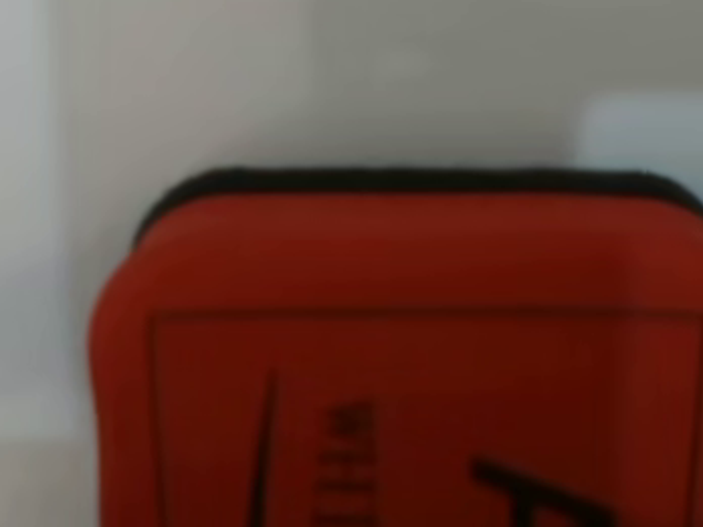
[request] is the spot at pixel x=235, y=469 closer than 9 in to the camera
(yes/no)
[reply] yes
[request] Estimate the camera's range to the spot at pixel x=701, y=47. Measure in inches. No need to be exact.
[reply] 5
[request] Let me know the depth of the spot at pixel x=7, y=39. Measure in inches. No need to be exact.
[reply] 5
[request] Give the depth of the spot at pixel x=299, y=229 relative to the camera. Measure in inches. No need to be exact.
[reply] 4
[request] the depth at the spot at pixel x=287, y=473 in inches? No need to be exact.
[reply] 4
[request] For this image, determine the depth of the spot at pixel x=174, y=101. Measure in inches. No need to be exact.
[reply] 5
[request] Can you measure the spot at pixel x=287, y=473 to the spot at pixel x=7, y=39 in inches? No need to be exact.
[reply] 2
